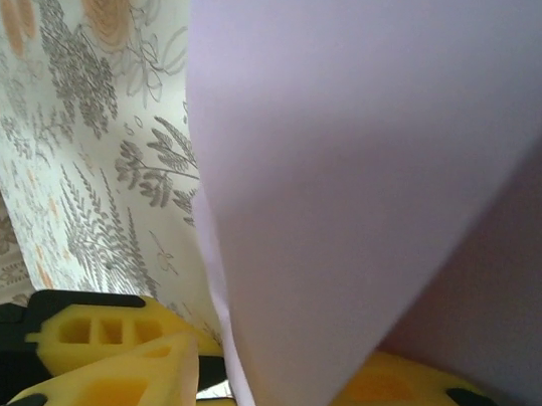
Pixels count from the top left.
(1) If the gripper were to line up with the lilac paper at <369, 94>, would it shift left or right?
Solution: right
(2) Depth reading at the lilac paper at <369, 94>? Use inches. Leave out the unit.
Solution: 2.5
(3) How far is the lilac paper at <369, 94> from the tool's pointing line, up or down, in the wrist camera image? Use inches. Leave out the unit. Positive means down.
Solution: -2.4
